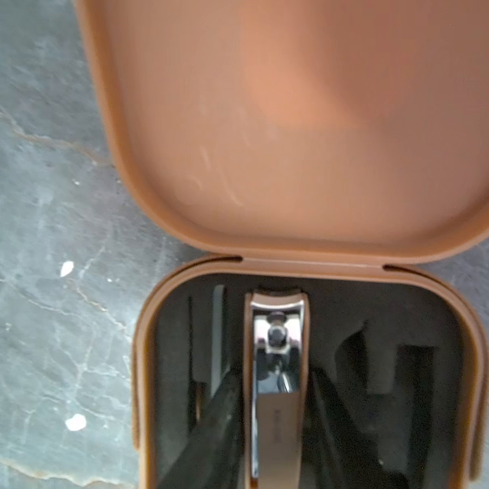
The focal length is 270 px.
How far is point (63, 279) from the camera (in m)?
0.106
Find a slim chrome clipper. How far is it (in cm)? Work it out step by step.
Position in the image: (277, 314)
Edge pixels: (244, 390), (305, 391)
Span in pixels = √((305 − 244)² + (391 − 390)²) = 61 px
True span ≈ 1.9 cm
Distance from the camera = focal length × true span ÷ span in pixels = 270 × 1.9 ÷ 61 = 8.4 cm
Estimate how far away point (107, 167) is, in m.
0.101
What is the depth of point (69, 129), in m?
0.100
